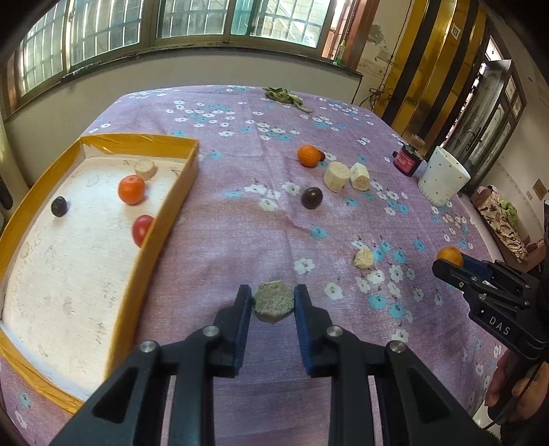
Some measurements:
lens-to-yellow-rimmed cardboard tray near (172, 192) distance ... 0.18 metres
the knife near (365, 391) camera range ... not in this picture
